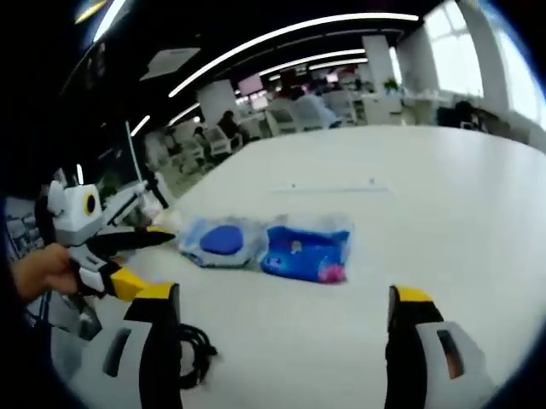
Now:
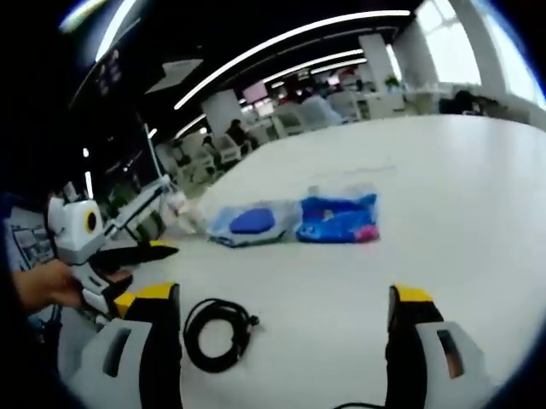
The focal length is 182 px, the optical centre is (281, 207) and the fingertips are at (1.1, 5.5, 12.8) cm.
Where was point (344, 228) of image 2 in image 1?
[310, 265]
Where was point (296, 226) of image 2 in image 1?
[261, 255]
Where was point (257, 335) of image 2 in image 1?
[216, 363]
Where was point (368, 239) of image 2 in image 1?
[335, 280]
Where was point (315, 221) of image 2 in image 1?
[281, 252]
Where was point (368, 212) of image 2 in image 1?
[338, 249]
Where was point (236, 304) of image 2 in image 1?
[199, 330]
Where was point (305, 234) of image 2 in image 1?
[270, 266]
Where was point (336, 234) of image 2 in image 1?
[301, 271]
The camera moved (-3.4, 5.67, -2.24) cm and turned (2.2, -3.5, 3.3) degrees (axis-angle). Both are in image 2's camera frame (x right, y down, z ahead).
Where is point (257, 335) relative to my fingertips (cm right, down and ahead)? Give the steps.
Same point in image 1: (216, 363)
Lens distortion: too large to triangulate
Estimated depth ~ 17.7 cm
Right of the camera ~ -2.9 cm
Down from the camera ~ 15.3 cm
Offset = (right, down, depth) - fingertips = (-2.9, 15.3, 17.7) - (1.1, 5.5, 12.8) = (-4.0, 9.8, 4.9) cm
Between the fingers? no
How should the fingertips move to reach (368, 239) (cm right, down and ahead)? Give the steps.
Same point in image 1: (335, 280)
Lens distortion: too large to triangulate
Estimated depth ~ 23.4 cm
Right of the camera ~ 12.4 cm
Down from the camera ~ 4.5 cm
Offset = (right, down, depth) - fingertips = (12.4, 4.5, 23.4) - (1.1, 5.5, 12.8) = (11.3, -1.0, 10.6) cm
Between the fingers? no
